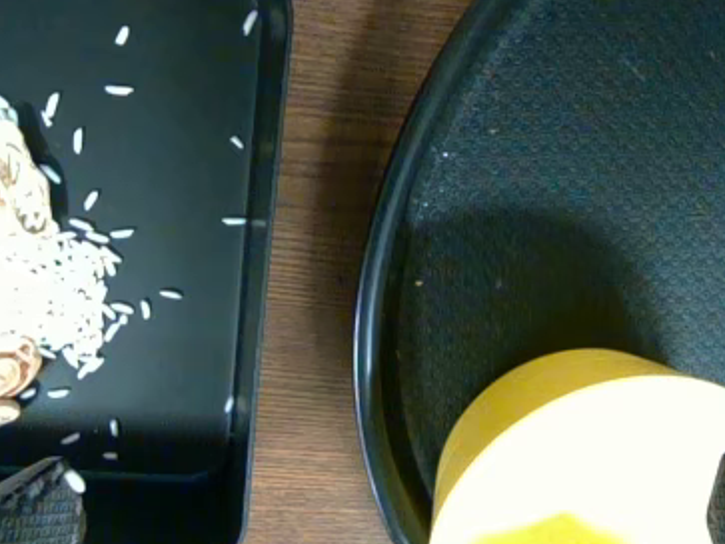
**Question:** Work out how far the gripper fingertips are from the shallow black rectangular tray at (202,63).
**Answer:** Around 14.1 cm.

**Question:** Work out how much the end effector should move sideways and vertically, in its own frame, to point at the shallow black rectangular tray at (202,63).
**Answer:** Left: 5.6 cm, then up: 4.2 cm.

